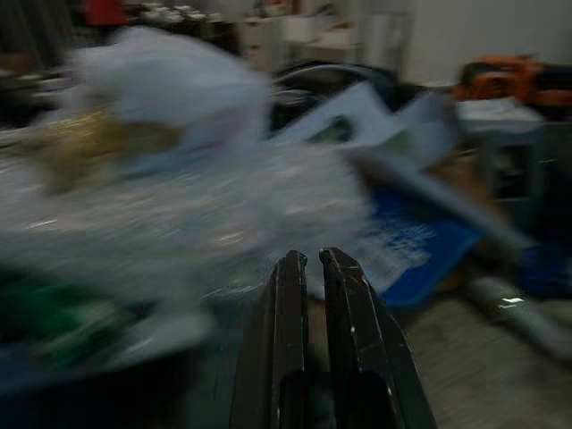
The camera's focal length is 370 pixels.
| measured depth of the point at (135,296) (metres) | 0.152 |
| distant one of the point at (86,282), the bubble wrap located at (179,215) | bubble wrap located at (179,215) |
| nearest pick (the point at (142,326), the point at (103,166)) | point at (142,326) |
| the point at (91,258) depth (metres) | 0.151 |
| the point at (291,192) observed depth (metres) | 0.200 |
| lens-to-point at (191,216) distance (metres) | 0.177 |
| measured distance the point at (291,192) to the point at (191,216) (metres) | 0.055 |
